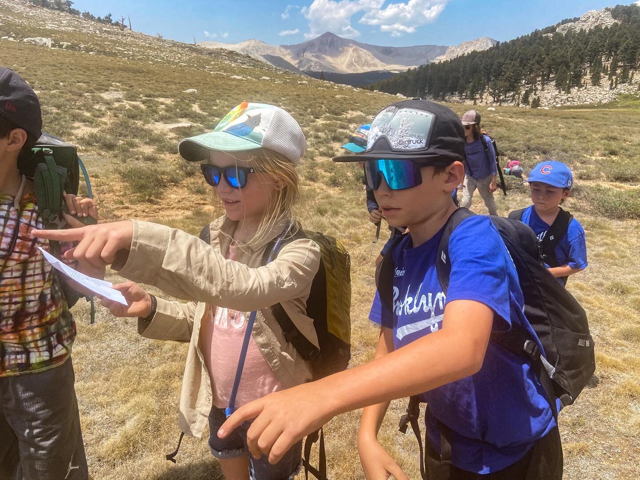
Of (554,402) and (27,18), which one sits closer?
(554,402)

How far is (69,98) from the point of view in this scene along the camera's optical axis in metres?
17.9

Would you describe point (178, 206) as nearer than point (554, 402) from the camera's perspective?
No

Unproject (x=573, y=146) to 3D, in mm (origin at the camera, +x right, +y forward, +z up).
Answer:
(12170, 17562, 4520)

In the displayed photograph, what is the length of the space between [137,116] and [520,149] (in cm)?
1754

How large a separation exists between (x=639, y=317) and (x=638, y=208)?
599 centimetres

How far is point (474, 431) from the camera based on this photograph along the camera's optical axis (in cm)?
119

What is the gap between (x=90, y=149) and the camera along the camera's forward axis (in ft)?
39.2

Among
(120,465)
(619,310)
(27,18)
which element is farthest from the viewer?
(27,18)

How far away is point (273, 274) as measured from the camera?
3.74ft

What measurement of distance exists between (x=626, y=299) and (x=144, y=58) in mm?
52701

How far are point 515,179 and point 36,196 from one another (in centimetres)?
1324

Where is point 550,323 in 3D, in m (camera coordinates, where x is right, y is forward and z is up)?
(0.78, 1.25, -0.29)

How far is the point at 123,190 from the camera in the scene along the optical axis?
889 centimetres

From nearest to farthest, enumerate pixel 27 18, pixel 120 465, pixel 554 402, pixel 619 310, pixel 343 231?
pixel 554 402, pixel 120 465, pixel 619 310, pixel 343 231, pixel 27 18

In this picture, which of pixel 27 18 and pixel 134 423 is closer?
pixel 134 423

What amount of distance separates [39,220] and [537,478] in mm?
2103

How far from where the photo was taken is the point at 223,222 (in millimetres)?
1624

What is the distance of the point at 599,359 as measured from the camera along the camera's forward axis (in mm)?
3914

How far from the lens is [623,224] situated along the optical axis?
335 inches

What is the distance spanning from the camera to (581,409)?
330cm

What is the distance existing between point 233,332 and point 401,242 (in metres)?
0.78

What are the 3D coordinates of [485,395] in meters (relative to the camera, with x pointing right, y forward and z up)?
(0.53, 1.17, -0.50)
